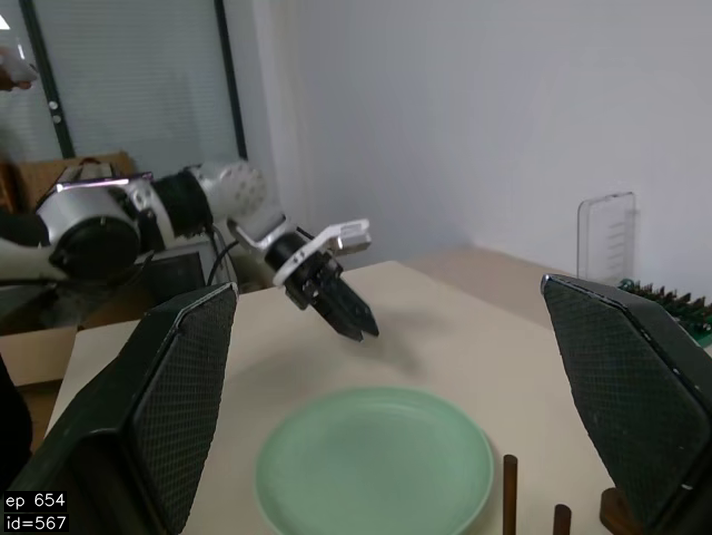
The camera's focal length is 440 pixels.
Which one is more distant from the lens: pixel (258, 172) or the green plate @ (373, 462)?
Pixel (258, 172)
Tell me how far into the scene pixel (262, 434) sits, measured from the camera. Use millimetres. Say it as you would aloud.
Four hundred twenty-three millimetres
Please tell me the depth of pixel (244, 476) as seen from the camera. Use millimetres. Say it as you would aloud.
Three hundred seventy millimetres
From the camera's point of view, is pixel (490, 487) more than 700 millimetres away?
No
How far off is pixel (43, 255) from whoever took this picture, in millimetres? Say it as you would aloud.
Three hundred forty-four millimetres
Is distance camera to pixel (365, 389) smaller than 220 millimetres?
No
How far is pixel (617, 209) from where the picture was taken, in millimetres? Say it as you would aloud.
Six hundred eleven millimetres
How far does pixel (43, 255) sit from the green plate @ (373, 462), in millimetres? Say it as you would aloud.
Three hundred sixteen millimetres
